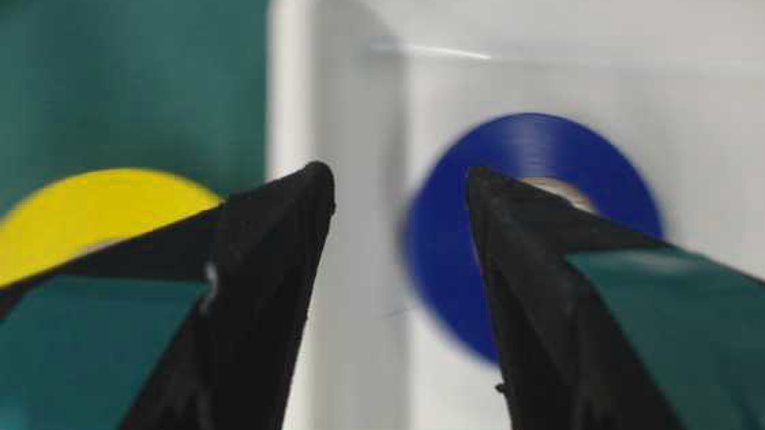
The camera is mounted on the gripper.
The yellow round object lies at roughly 23 cm from the camera.
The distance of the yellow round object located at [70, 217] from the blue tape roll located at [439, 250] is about 10 cm.
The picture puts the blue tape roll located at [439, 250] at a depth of 25 cm.
